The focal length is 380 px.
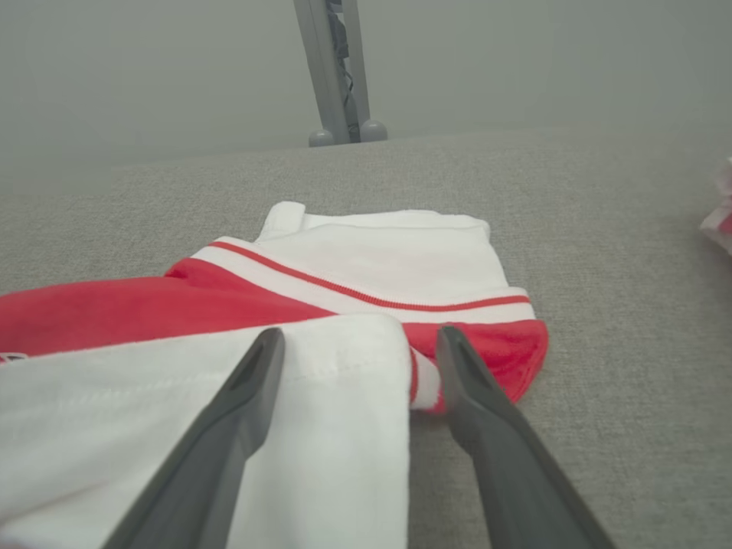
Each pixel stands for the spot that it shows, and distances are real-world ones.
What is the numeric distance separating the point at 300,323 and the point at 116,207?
209mm

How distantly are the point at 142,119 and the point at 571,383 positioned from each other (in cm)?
64.2

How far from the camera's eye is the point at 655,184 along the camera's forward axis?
208 millimetres

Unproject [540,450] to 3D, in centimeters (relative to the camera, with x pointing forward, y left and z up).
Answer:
(6.8, -3.1, -3.1)

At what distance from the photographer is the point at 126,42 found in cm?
46.9

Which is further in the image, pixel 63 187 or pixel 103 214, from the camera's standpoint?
pixel 63 187

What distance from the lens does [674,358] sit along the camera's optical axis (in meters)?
0.136

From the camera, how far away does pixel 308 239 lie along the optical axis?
157 millimetres

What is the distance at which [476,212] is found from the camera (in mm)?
203

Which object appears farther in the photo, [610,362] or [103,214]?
[103,214]

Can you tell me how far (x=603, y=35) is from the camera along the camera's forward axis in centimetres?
45.0

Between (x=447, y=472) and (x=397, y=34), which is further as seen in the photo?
(x=397, y=34)

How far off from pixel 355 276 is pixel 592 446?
96 mm

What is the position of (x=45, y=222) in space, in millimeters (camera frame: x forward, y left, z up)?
(249, 220, 36)

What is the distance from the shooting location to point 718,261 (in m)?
0.164

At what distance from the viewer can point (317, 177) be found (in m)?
0.249

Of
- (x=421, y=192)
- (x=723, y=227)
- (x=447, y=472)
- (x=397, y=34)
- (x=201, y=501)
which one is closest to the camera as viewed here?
(x=201, y=501)

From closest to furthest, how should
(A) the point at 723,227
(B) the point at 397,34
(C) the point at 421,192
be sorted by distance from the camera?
(A) the point at 723,227 → (C) the point at 421,192 → (B) the point at 397,34

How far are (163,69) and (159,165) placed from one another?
297 mm

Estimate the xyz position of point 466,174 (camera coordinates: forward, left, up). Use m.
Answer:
(0.233, -0.062, 0.061)

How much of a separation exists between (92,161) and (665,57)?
2.737 ft

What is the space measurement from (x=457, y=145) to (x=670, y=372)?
0.623 feet

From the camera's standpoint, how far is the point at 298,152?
28.1 centimetres
